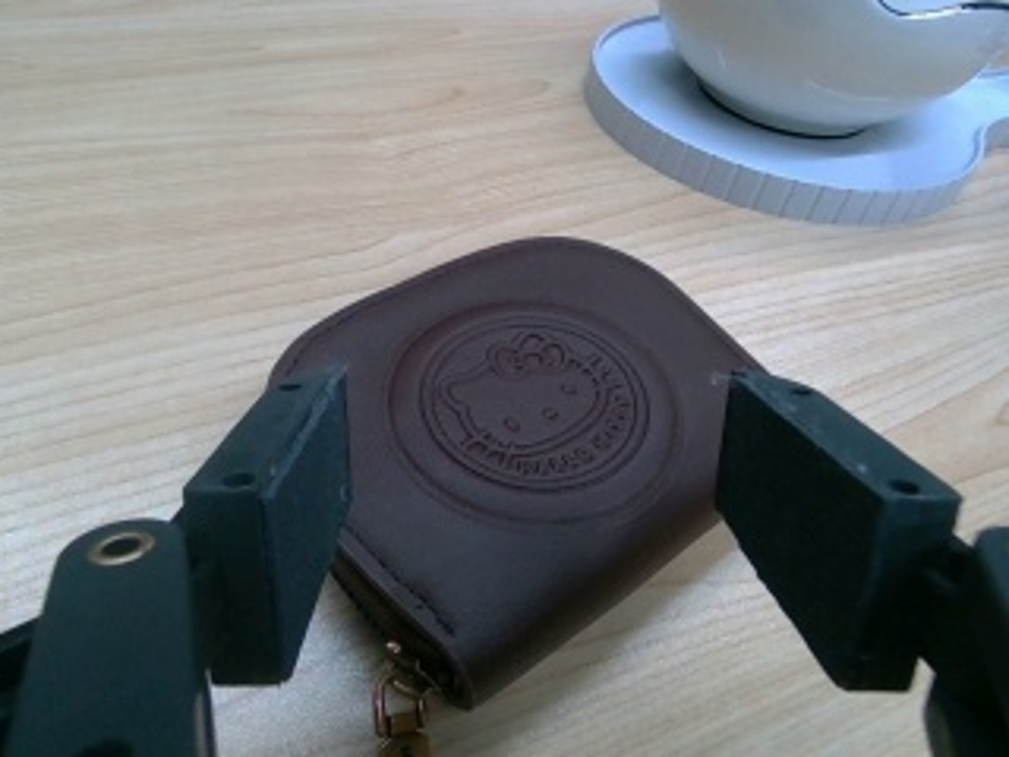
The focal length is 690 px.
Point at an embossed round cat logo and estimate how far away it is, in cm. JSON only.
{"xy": [531, 402], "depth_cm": 14.6}
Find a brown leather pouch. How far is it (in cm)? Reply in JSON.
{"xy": [537, 361], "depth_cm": 15.3}
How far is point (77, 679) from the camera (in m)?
0.050
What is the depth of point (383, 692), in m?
0.117
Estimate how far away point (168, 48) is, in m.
0.299
